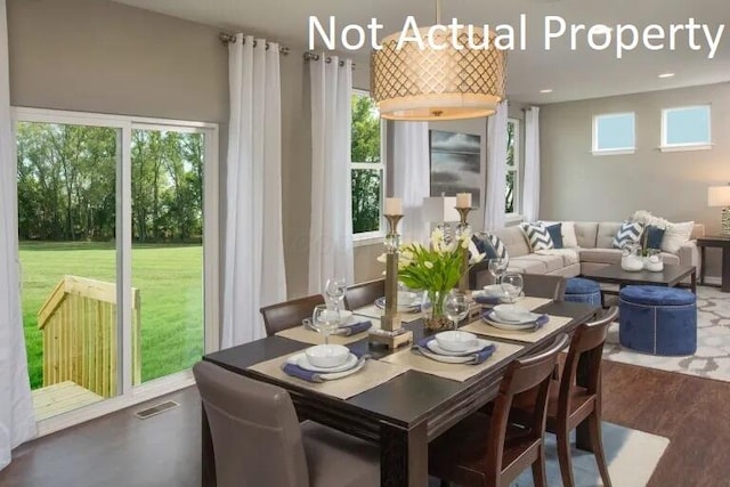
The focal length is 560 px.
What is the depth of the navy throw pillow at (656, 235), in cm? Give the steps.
Endpoints: (654, 225), (654, 249)
Physical size ~ 29.8 cm
Size in the image = 249 - 225 = 24 px
Distance from the camera = focal length * physical size / size in the image = 560 * 29.8 / 24 = 695.3 cm
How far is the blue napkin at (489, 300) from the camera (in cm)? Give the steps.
Endpoints: (473, 299), (501, 301)
Physical size ~ 14.9 cm
Size in the image = sqrt((501 - 473)**2 + (301 - 299)**2) = 28 px
Distance from the camera = focal length * physical size / size in the image = 560 * 14.9 / 28 = 298.0 cm
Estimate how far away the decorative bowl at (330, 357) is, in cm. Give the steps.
Endpoints: (305, 353), (350, 353)
Physical size ~ 16.3 cm
Size in the image = 350 - 305 = 45 px
Distance from the camera = focal length * physical size / size in the image = 560 * 16.3 / 45 = 202.8 cm
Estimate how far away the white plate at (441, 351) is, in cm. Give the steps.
Endpoints: (426, 345), (492, 345)
Physical size ~ 25.4 cm
Size in the image = 492 - 426 = 66 px
Distance from the camera = focal length * physical size / size in the image = 560 * 25.4 / 66 = 215.5 cm
